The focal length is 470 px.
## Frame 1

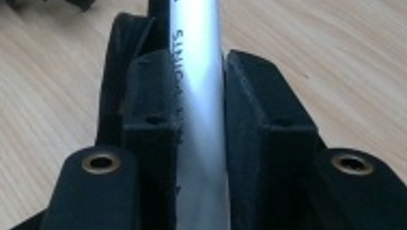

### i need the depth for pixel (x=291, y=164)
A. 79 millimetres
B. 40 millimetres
A. 79 millimetres

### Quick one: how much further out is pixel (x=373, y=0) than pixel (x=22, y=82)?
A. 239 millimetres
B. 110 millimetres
B. 110 millimetres

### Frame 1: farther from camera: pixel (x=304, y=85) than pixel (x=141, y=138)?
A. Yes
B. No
A. Yes

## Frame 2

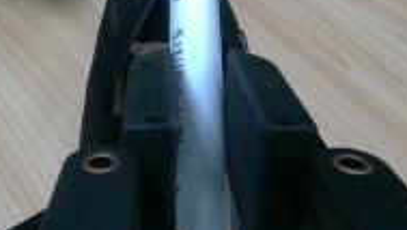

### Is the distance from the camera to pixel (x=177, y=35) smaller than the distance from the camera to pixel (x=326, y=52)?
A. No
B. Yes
B. Yes

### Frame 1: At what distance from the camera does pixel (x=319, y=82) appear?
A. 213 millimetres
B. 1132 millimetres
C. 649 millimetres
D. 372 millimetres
D. 372 millimetres

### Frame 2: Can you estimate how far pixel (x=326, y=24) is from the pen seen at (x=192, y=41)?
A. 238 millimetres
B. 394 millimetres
A. 238 millimetres

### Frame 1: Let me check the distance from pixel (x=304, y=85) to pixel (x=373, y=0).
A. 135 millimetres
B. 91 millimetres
A. 135 millimetres

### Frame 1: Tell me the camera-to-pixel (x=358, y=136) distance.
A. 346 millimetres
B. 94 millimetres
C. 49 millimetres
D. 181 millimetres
A. 346 millimetres

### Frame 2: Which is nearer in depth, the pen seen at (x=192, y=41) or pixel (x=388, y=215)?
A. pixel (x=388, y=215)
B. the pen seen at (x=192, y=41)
A. pixel (x=388, y=215)

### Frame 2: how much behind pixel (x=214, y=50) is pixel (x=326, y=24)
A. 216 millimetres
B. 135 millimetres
A. 216 millimetres

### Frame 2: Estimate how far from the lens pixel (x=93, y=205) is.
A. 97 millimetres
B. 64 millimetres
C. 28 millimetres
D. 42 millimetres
B. 64 millimetres

